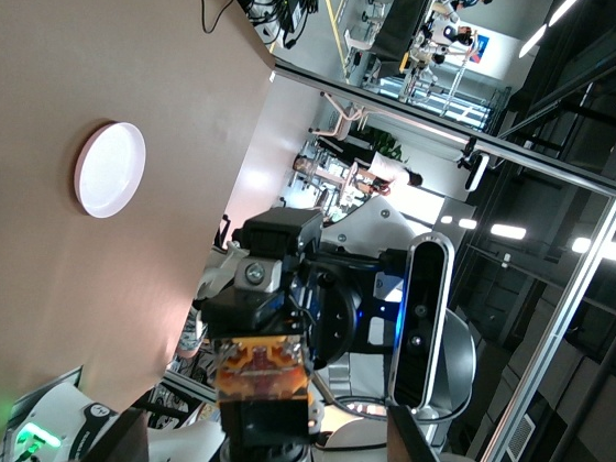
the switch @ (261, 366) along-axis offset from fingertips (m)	0.05
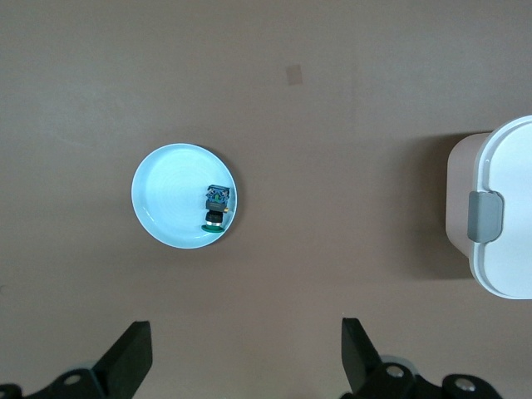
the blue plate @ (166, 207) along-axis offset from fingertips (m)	0.41
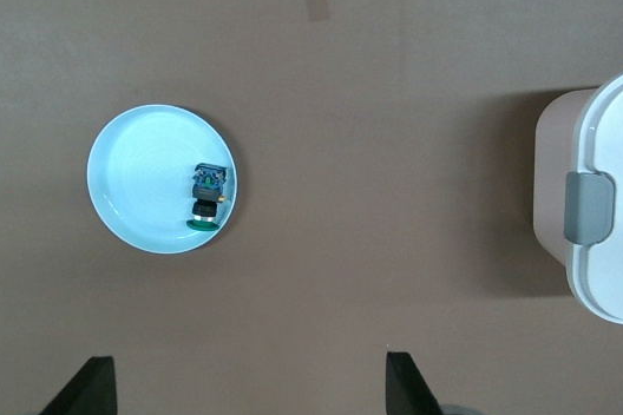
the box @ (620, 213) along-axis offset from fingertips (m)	0.23
